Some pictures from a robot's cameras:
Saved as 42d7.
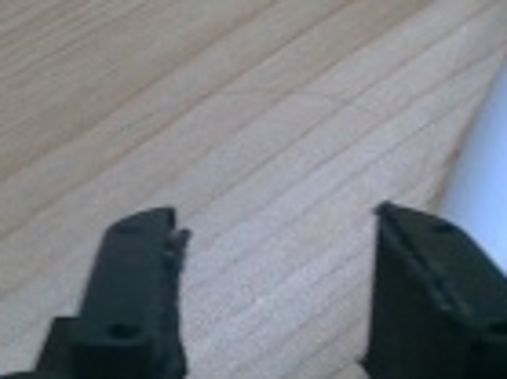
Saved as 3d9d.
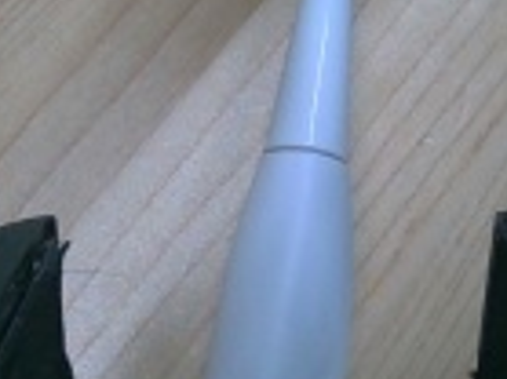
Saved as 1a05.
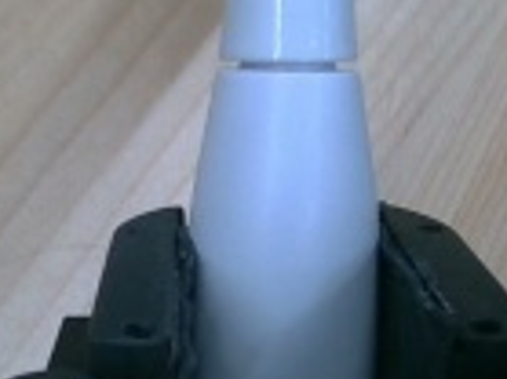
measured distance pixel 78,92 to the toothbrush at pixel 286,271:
0.12 m
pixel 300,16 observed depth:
0.09 m
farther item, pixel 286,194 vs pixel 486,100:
pixel 486,100
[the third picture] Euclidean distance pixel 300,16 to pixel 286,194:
0.02 m
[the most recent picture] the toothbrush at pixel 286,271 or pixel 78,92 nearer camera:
the toothbrush at pixel 286,271
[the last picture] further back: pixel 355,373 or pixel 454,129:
pixel 454,129
